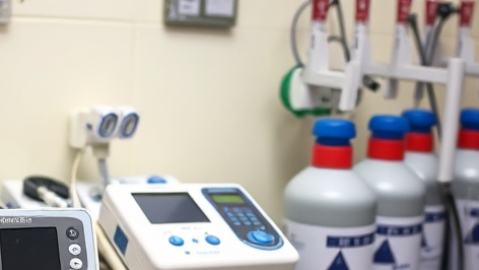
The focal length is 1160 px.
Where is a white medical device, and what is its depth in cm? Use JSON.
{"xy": [195, 241], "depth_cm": 184.6}
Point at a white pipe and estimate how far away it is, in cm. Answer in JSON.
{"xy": [451, 120], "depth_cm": 214.6}
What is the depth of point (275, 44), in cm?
240.4
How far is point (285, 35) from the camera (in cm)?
240.7
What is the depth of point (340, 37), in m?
2.44
